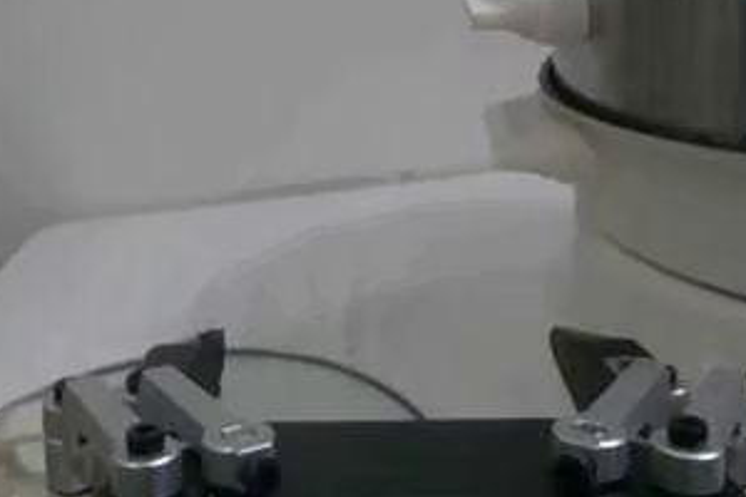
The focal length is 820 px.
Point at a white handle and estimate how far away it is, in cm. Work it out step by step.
Position in the image: (530, 6)
Edges: (463, 4), (588, 4)
Size in the image = 588 − 463 = 125 px
True size ≈ 4.9 cm
Distance from the camera = focal length × true size / size in the image = 820 × 4.9 / 125 = 32.1 cm
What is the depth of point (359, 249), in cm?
57.9
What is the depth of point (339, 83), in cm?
67.6
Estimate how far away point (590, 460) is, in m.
0.153
